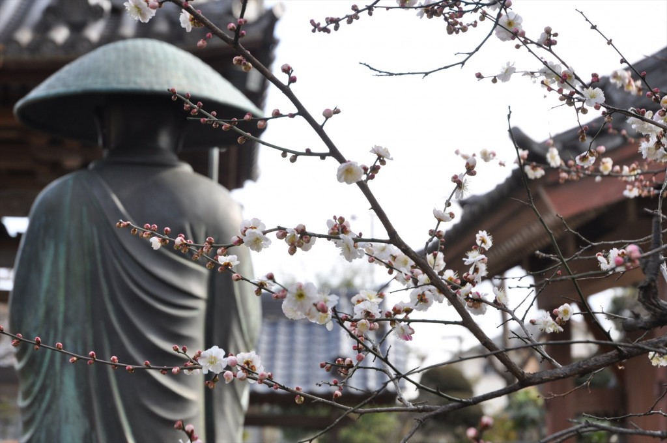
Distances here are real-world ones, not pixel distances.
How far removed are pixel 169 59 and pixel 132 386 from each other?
5.02 feet

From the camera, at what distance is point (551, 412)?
212 inches

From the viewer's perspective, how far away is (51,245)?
11.2 feet

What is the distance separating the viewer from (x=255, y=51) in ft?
16.2

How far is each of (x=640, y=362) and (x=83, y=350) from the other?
3580 millimetres

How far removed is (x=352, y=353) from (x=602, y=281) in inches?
196

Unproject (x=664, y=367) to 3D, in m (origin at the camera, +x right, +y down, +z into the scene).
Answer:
(1.79, 0.79, 4.18)

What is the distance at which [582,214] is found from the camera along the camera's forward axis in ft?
13.9

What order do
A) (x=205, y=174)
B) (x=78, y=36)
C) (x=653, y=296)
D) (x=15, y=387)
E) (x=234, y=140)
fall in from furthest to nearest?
(x=15, y=387), (x=205, y=174), (x=78, y=36), (x=234, y=140), (x=653, y=296)

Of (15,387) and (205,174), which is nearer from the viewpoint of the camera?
(205,174)

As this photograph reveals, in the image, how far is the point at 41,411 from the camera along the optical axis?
10.5 feet

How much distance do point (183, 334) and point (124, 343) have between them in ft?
0.85

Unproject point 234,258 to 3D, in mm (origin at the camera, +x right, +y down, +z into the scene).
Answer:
(-229, 86, 1786)

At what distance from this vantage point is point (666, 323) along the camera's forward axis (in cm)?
136

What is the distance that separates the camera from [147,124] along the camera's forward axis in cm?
370

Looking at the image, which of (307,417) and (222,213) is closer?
(222,213)

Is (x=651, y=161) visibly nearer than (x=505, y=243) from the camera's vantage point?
Yes

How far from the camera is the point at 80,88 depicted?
3426 mm

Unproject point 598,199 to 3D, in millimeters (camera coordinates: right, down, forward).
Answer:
(1389, -114, 4062)

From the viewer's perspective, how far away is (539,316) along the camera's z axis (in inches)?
81.3

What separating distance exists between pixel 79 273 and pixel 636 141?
2.46 metres

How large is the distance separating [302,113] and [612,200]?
9.84 feet

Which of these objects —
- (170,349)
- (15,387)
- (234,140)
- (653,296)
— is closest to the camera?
(653,296)
